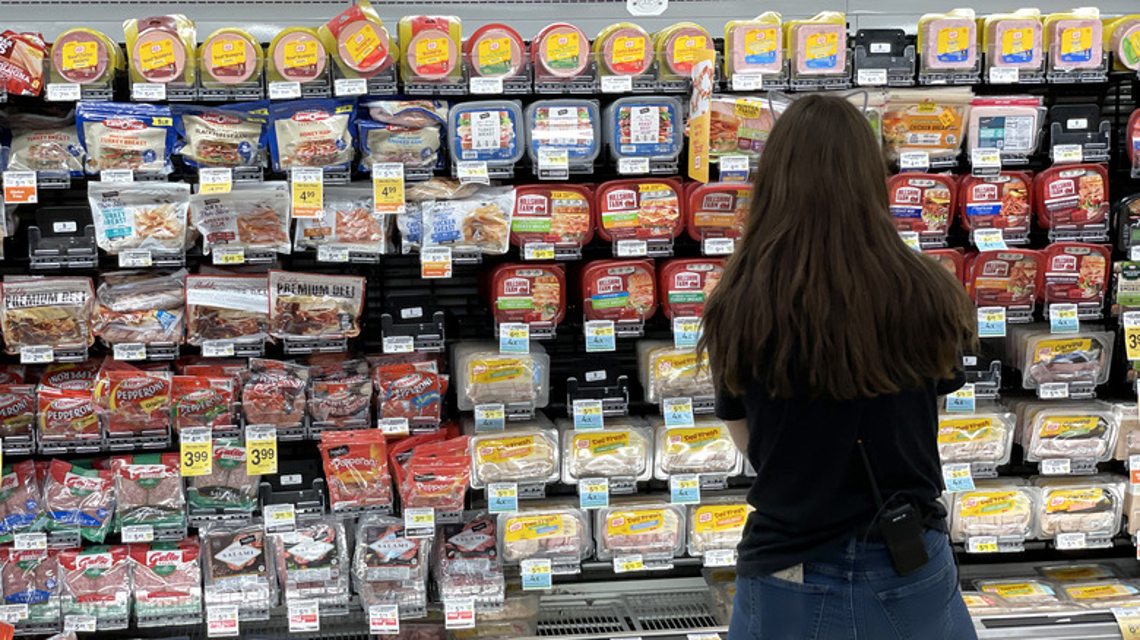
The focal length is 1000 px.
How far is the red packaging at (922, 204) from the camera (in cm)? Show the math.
Endpoints: (928, 173), (928, 244)
Physical size ≈ 24.1 cm
Size in the image = 244 - 173 = 71 px
Depth = focal length × physical size / size in the image = 1000 × 24.1 / 71 = 339.4 cm
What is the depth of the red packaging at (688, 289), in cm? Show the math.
Endpoints: (659, 272), (722, 272)
Physical size ≈ 21.4 cm
Size in the image = 722 - 659 = 63 px
Depth = focal length × physical size / size in the image = 1000 × 21.4 / 63 = 339.7 cm
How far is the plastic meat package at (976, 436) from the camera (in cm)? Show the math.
Endpoints: (938, 436), (1013, 436)
Physical size ≈ 26.5 cm
Size in the image = 1013 - 938 = 75 px
Depth = focal length × physical size / size in the image = 1000 × 26.5 / 75 = 353.3 cm
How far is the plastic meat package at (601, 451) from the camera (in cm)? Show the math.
Endpoints: (560, 451), (653, 451)
Physical size ≈ 31.5 cm
Size in the image = 653 - 560 = 93 px
Depth = focal length × physical size / size in the image = 1000 × 31.5 / 93 = 338.7 cm
